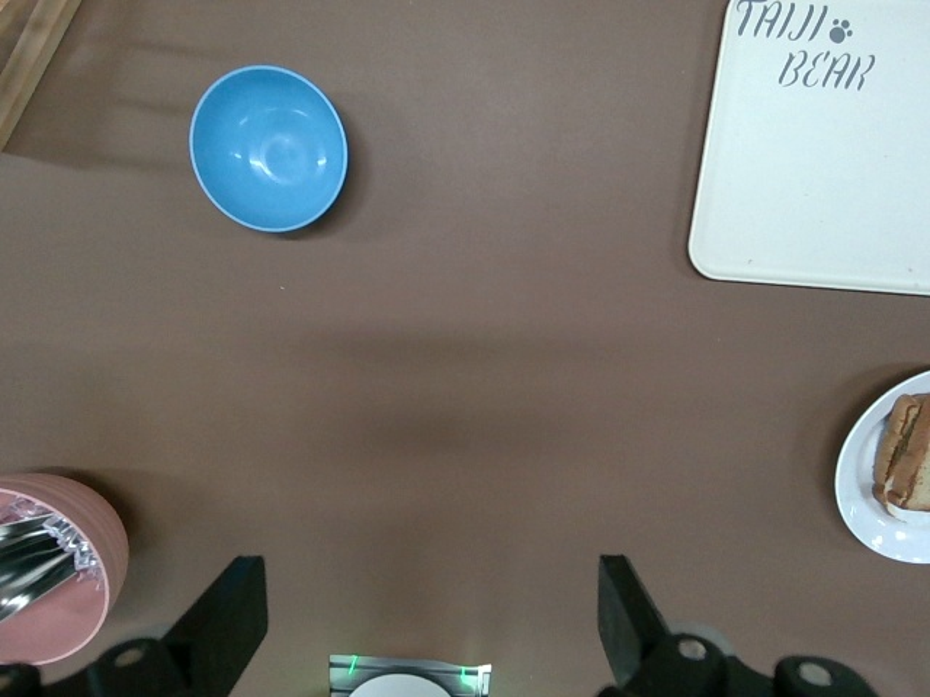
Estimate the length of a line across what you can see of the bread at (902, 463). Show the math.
Actual size ≈ 11.2 cm
Edge pixels: (902, 395), (902, 508)
Size in pixels = 508 − 395 = 113 px
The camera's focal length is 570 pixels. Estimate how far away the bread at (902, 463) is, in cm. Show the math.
Distance = focal length × actual size / size in pixels = 570 × 11.2 / 113 = 56.5 cm
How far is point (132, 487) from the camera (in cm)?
61.9
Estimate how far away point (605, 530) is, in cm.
62.7
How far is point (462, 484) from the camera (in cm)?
61.4
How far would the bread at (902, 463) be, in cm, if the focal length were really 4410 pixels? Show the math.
Distance = focal length × actual size / size in pixels = 4410 × 11.2 / 113 = 437.1 cm
